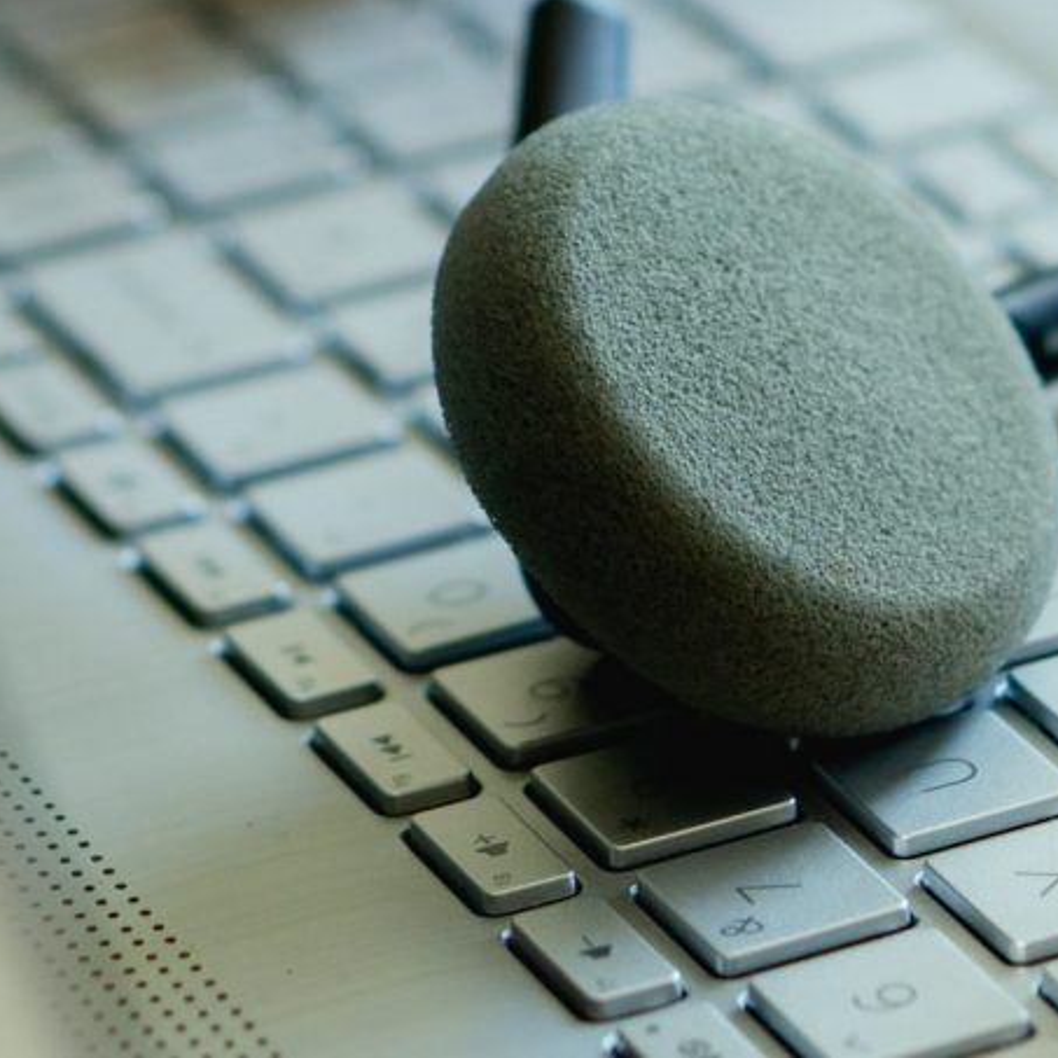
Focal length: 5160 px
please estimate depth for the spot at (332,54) Approximately 50.9 cm
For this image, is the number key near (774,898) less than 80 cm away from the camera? Yep
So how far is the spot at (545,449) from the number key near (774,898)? Approximately 3.6 cm
